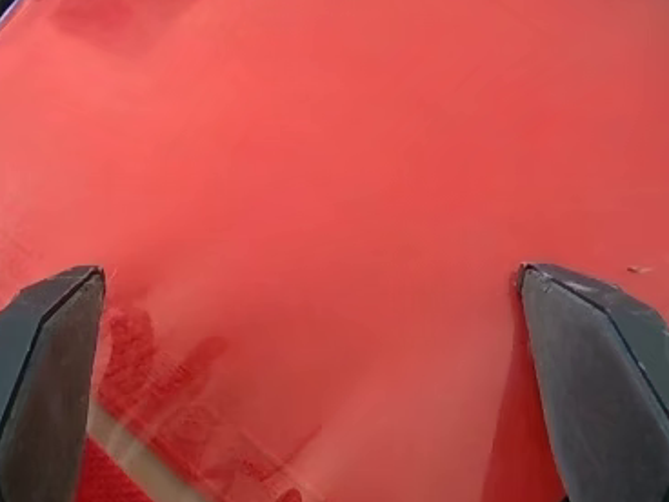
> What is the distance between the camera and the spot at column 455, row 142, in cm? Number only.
14.4
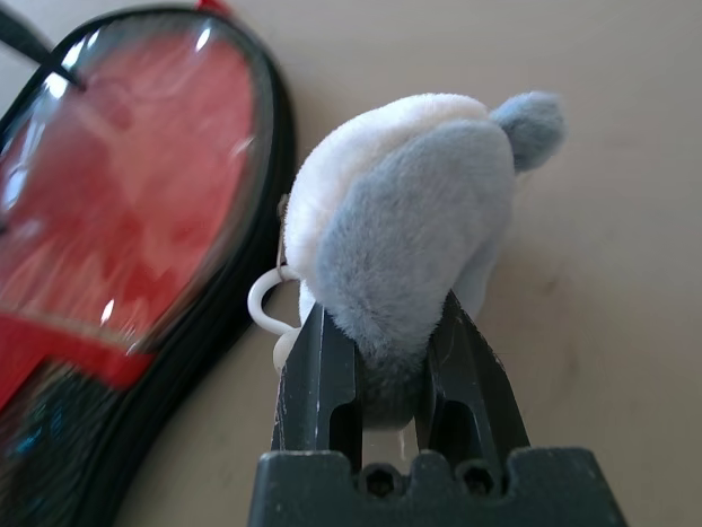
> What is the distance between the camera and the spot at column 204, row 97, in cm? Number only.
20.6
